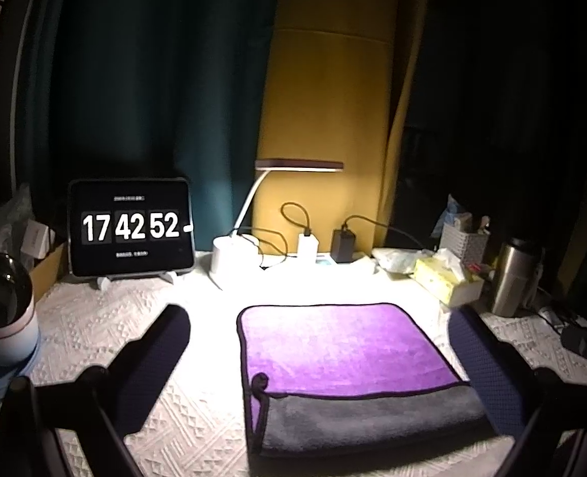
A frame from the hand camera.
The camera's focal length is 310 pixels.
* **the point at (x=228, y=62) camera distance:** 0.519 m
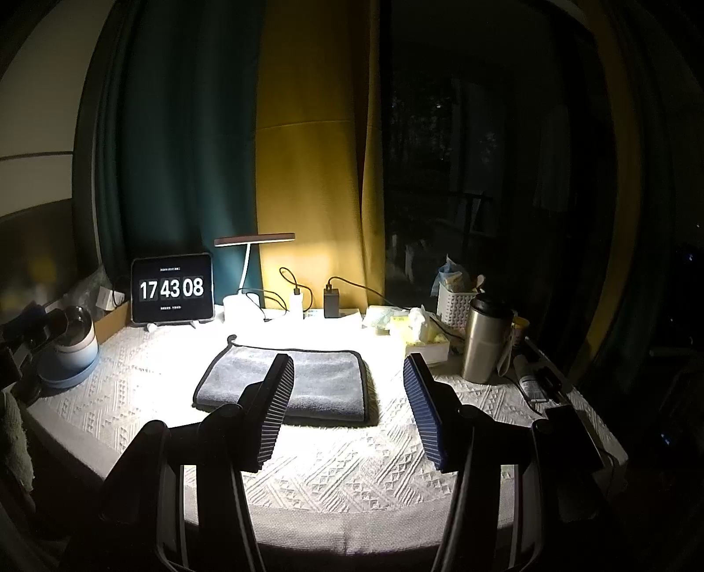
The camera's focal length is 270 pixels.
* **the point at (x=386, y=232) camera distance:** 0.707 m
